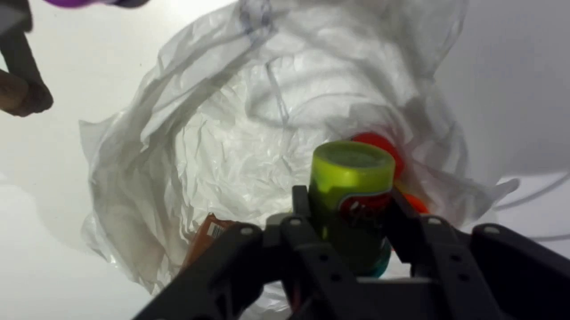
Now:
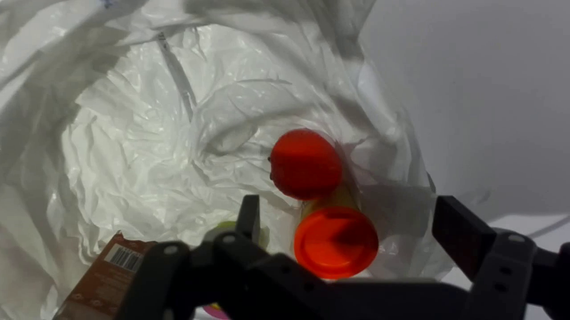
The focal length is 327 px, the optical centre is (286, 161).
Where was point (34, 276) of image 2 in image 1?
[153, 246]
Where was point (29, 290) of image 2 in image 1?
[150, 257]
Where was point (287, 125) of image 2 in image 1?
[359, 129]
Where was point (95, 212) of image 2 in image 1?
[194, 197]
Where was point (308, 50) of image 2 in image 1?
[385, 72]
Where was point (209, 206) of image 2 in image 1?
[286, 193]
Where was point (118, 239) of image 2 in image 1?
[212, 219]
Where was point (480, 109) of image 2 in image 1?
[513, 117]
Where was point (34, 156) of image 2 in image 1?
[154, 151]
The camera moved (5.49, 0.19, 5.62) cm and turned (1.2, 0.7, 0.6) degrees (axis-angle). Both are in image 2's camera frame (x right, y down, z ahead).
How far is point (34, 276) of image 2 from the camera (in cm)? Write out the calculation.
Same point in image 1: (153, 246)
Lens distortion: small
Without the rotation = (153, 246) rotated by (-1.2, -0.7, -0.6) degrees = (148, 255)
Parallax in x = 148 - 34 = 114 px
Pixels from centre = 148 - 286 = -138 px
Depth = (focal length * move right - pixels from centre * move ahead) / parallax = (327 * 5.49 - (-138) * 5.62) / 114 = (1795.23 - (-775.56)) / 114 = 2570.79 / 114 = 22.6 cm
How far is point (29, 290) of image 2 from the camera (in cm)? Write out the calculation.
Same point in image 1: (150, 257)
Lens distortion: small
Without the rotation = (150, 257) rotated by (-1.2, -0.7, -0.6) degrees = (145, 266)
Parallax in x = 145 - 29 = 116 px
Pixels from centre = 145 - 286 = -141 px
Depth = (focal length * move right - pixels from centre * move ahead) / parallax = (327 * 5.49 - (-141) * 5.62) / 116 = (1795.23 - (-792.42)) / 116 = 2587.65 / 116 = 22.3 cm
